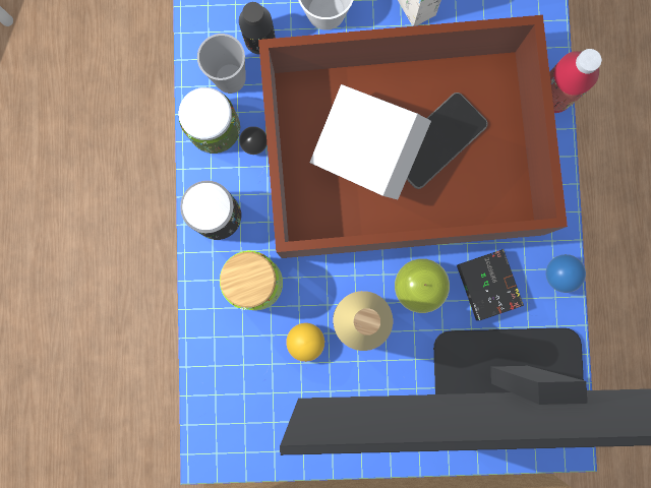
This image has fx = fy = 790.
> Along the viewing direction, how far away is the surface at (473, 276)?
roughly 1.164 m
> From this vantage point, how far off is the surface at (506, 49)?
roughly 1.202 m
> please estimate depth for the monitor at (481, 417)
roughly 0.817 m
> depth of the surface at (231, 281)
roughly 1.075 m
